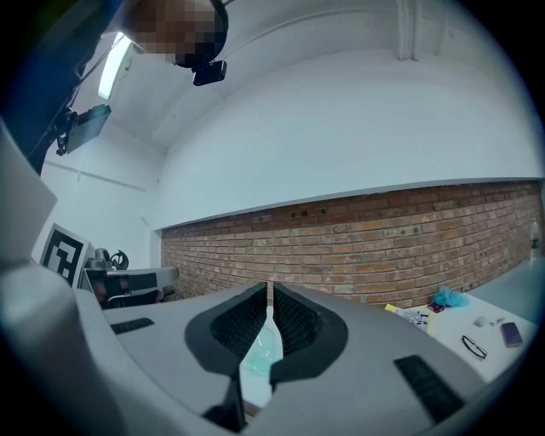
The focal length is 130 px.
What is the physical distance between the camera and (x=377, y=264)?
0.556 meters

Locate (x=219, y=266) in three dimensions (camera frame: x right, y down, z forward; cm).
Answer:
(-44.9, 40.1, 107.6)

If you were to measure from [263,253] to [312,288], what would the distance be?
399 mm

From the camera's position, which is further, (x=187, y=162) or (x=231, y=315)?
(x=187, y=162)

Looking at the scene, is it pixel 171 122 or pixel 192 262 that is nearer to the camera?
pixel 192 262

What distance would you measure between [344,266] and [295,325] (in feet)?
2.381

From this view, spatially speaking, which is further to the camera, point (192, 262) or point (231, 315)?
point (192, 262)

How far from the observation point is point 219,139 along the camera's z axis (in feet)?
3.753

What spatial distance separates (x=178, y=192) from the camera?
1388 mm

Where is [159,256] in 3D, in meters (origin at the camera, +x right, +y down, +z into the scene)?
(-1.891, 0.609, 1.778)

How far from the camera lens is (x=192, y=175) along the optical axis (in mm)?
1277

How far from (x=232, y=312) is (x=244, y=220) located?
96.5 centimetres

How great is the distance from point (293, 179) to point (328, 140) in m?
0.314

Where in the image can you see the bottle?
[261,352]

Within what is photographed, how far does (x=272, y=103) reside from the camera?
0.886 meters

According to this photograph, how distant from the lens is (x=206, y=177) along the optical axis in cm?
112.0

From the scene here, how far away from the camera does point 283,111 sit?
82.2cm

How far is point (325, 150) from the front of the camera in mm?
638
